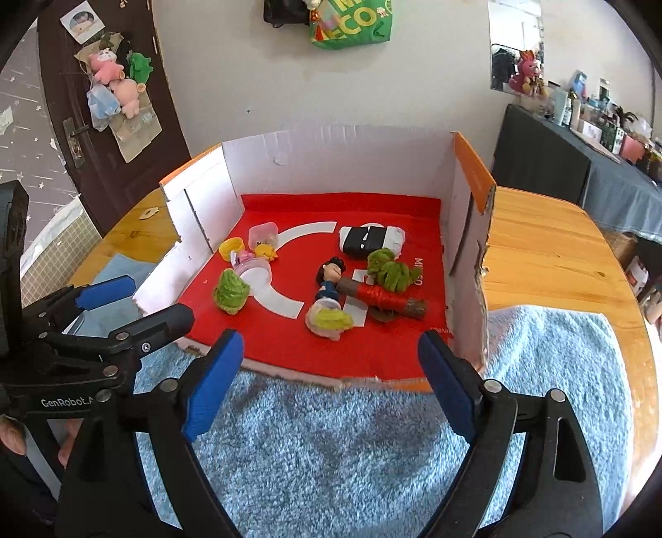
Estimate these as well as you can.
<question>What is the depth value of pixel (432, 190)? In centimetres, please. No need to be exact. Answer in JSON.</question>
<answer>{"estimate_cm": 25}</answer>
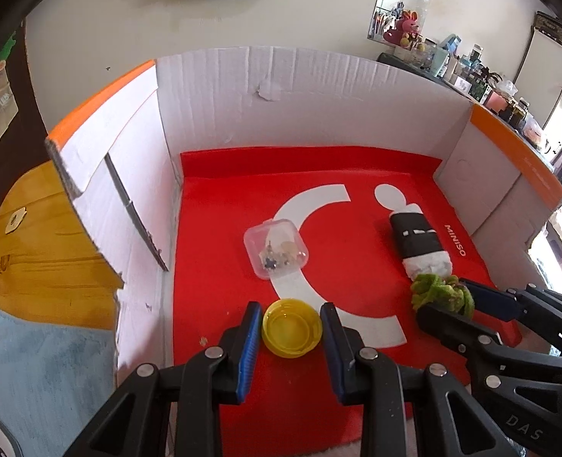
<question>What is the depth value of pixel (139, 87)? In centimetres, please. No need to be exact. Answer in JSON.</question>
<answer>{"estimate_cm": 9}</answer>
